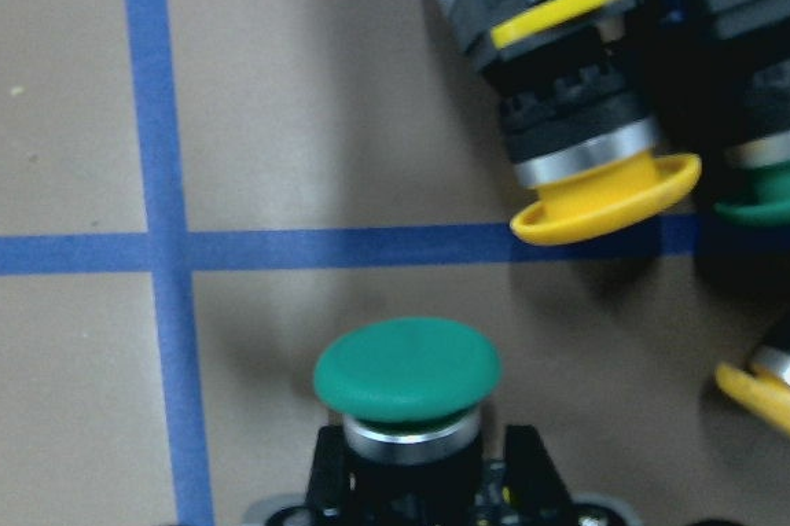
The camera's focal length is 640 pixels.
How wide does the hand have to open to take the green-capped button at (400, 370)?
The green-capped button at (400, 370) has a width of 42mm.

